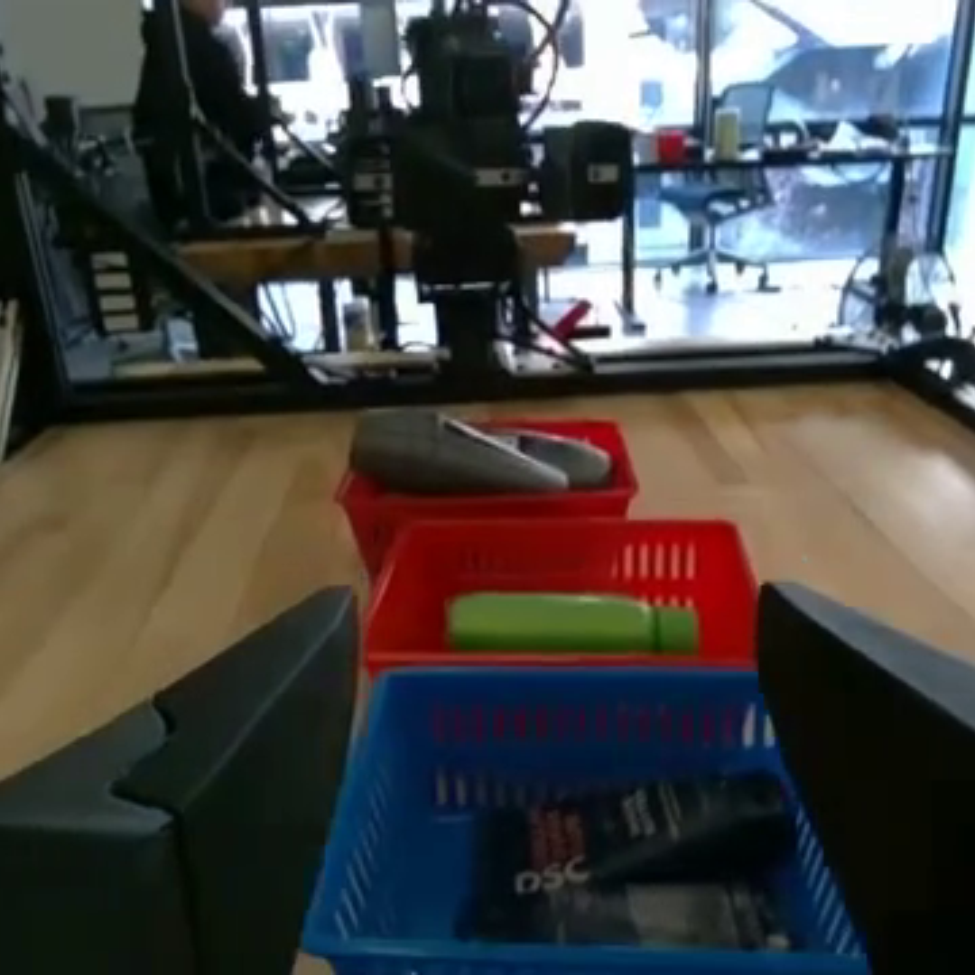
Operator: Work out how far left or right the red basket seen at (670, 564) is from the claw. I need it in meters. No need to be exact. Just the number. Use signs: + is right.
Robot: +0.07
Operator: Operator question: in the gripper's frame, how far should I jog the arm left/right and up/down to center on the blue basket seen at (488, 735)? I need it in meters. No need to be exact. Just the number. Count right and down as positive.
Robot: -0.01, +0.13
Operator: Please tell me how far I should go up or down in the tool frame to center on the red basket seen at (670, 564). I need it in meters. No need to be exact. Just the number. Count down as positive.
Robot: +0.12
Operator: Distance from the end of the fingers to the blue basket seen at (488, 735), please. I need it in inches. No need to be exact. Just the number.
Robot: 8
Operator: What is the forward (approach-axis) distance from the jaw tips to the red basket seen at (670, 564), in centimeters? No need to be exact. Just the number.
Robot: 27
